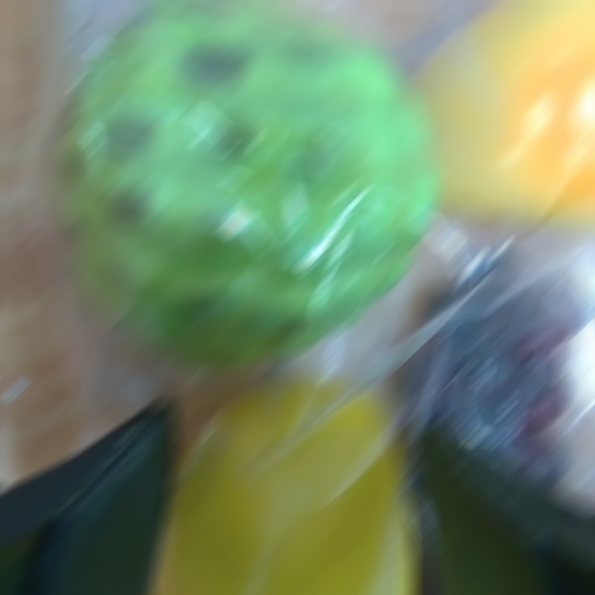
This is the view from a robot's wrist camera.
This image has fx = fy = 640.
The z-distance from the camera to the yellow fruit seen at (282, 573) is 5.1 inches.
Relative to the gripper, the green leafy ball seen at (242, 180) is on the left.
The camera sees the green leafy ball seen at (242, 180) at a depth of 4.6 inches.
